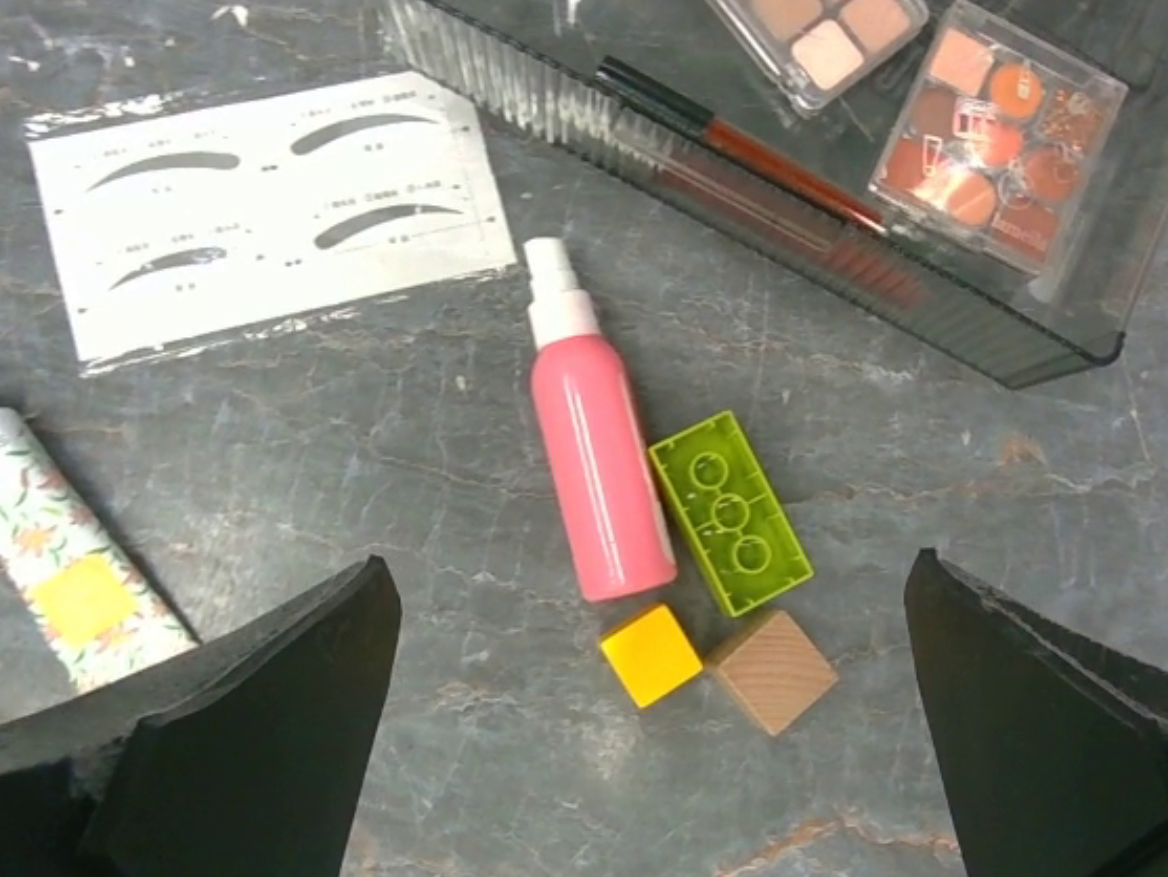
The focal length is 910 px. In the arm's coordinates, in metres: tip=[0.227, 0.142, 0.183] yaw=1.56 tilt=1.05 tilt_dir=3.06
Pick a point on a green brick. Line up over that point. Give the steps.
Green brick: at (728, 515)
Where the gripper would land: (598, 598)
Error right in the picture ~ 0.047 m
Error up in the picture ~ 0.030 m
Picture right, in the arm's axes = (cos(yaw), sin(yaw)) = (cos(1.56), sin(1.56)) = (0.011, 1.000)
Picture up, in the arm's axes = (-sin(yaw), cos(yaw)) = (-1.000, 0.011)
Move = error right * picture right + error up * picture up = 0.047 * (0.011, 1.000) + 0.030 * (-1.000, 0.011) = (-0.029, 0.047) m
New position = tip + move = (0.227, 0.142) + (-0.029, 0.047) = (0.198, 0.189) m
Distance to move = sqrt((-0.029)**2 + 0.047**2) = 0.055 m
Lined up to begin with (within 0.02 m)? 0.055 >= 0.02, so no
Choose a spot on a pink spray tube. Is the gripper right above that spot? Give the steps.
Pink spray tube: at (623, 563)
Where the gripper would land: (598, 598)
Error right in the picture ~ 0.008 m
Error up in the picture ~ 0.011 m
Picture right, in the arm's axes = (cos(yaw), sin(yaw)) = (cos(1.56), sin(1.56)) = (0.011, 1.000)
Picture up, in the arm's axes = (-sin(yaw), cos(yaw)) = (-1.000, 0.011)
Move = error right * picture right + error up * picture up = 0.008 * (0.011, 1.000) + 0.011 * (-1.000, 0.011) = (-0.011, 0.008) m
New position = tip + move = (0.227, 0.142) + (-0.011, 0.008) = (0.216, 0.150) m
Distance to move = sqrt((-0.011)**2 + 0.008**2) = 0.014 m
Lined up (within 0.02 m)? 0.014 < 0.02, so yes
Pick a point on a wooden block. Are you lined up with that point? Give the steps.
Wooden block: at (772, 672)
Where the gripper would land: (598, 598)
Error right in the picture ~ 0.057 m
Error up in the picture ~ -0.024 m
Picture right, in the arm's axes = (cos(yaw), sin(yaw)) = (cos(1.56), sin(1.56)) = (0.011, 1.000)
Picture up, in the arm's axes = (-sin(yaw), cos(yaw)) = (-1.000, 0.011)
Move = error right * picture right + error up * picture up = 0.057 * (0.011, 1.000) + (-0.024) * (-1.000, 0.011) = (0.025, 0.057) m
New position = tip + move = (0.227, 0.142) + (0.025, 0.057) = (0.252, 0.199) m
Distance to move = sqrt(0.025**2 + 0.057**2) = 0.062 m
Lined up (within 0.02 m)? 0.062 >= 0.02, so no
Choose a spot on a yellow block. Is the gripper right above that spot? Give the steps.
Yellow block: at (655, 661)
Where the gripper would land: (598, 598)
Error right in the picture ~ 0.019 m
Error up in the picture ~ -0.021 m
Picture right, in the arm's axes = (cos(yaw), sin(yaw)) = (cos(1.56), sin(1.56)) = (0.011, 1.000)
Picture up, in the arm's axes = (-sin(yaw), cos(yaw)) = (-1.000, 0.011)
Move = error right * picture right + error up * picture up = 0.019 * (0.011, 1.000) + (-0.021) * (-1.000, 0.011) = (0.021, 0.019) m
New position = tip + move = (0.227, 0.142) + (0.021, 0.019) = (0.248, 0.161) m
Distance to move = sqrt(0.021**2 + 0.019**2) = 0.028 m
Lined up (within 0.02 m)? 0.028 >= 0.02, so no
